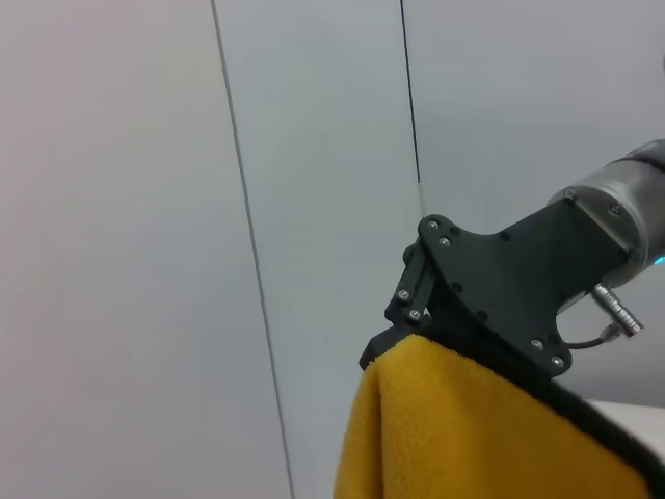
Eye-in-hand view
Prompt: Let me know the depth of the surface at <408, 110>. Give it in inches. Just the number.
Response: 35

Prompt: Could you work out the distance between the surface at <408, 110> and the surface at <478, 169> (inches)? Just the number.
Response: 5

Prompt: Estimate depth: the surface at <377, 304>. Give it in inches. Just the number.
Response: 34

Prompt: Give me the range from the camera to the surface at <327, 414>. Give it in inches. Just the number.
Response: 30

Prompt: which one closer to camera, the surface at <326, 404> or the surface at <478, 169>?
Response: surface at <326, 404>

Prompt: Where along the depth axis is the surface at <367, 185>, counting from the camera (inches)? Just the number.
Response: 33

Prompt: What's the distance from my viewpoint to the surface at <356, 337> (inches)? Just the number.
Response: 33

